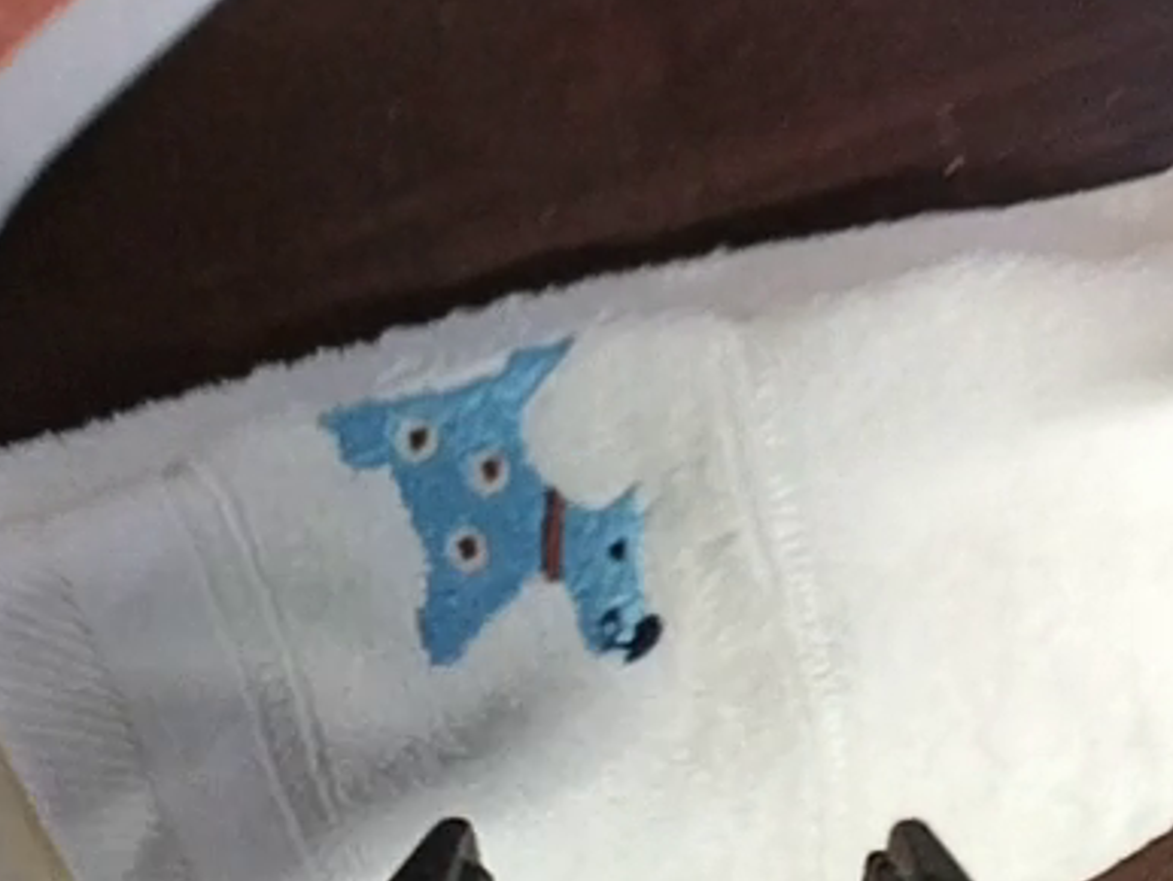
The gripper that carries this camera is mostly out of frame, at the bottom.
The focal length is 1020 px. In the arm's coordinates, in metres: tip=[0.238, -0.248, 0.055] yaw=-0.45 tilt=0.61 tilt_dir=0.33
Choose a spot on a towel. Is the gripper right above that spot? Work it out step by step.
Towel: at (688, 575)
Spot straight below the gripper: (571, 758)
Offset right in the picture ~ 0.016 m
Offset up in the picture ~ 0.022 m
Picture right, in the arm's axes = (cos(yaw), sin(yaw)) = (cos(-0.45), sin(-0.45)) = (0.900, -0.435)
Picture up, in the arm's axes = (-sin(yaw), cos(yaw)) = (0.435, 0.900)
Move = offset right * picture right + offset up * picture up = 0.016 * (0.900, -0.435) + 0.022 * (0.435, 0.900) = (0.024, 0.013) m
Goal = tip + move = (0.238, -0.248) + (0.024, 0.013) = (0.262, -0.235) m
Length of the move = sqrt(0.024**2 + 0.013**2) = 0.027 m
Lined up (within 0.02 m)? 0.027 >= 0.02, so no
